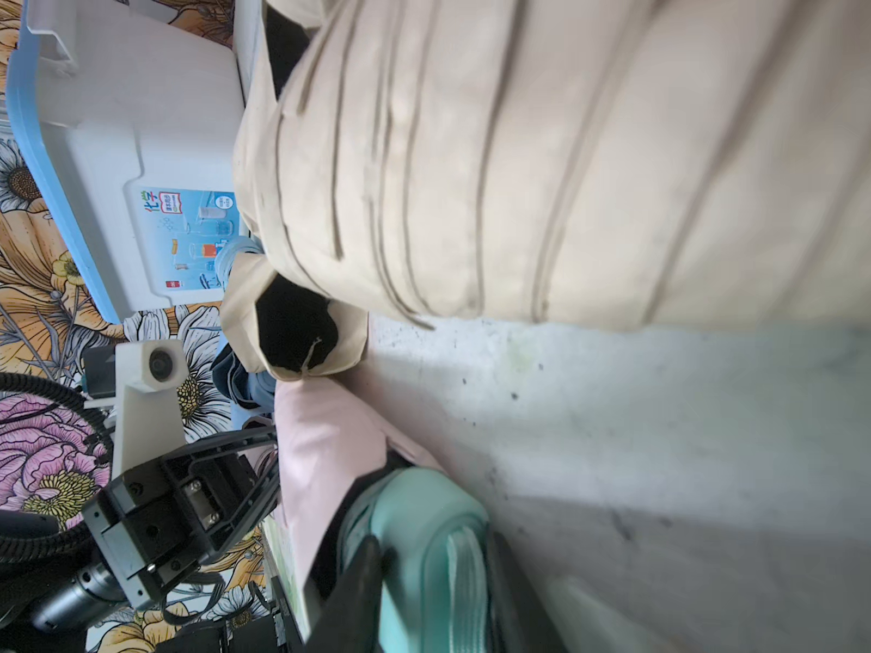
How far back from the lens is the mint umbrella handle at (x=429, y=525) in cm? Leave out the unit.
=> 8.6
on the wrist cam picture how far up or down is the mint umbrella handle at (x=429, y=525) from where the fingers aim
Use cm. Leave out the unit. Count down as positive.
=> -1.4
